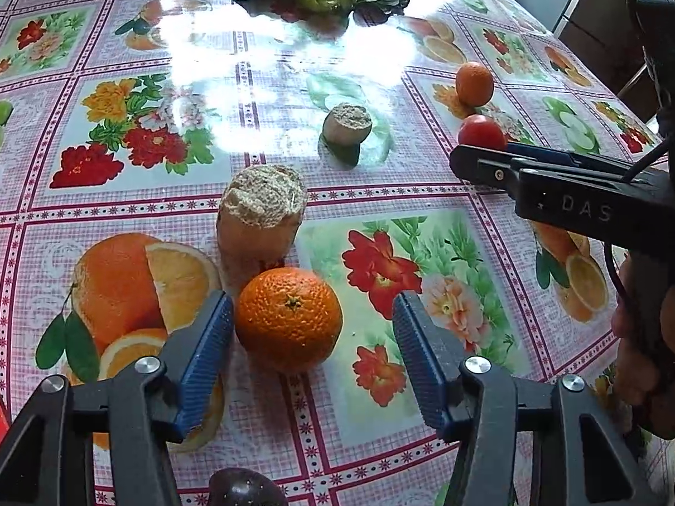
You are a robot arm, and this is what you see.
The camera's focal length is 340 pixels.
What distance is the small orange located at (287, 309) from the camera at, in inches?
around 4.0 in
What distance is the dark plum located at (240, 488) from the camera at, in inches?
around 3.0 in
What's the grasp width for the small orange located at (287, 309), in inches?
around 1.4 in
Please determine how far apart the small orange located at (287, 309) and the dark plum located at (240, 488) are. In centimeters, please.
around 5.9 cm
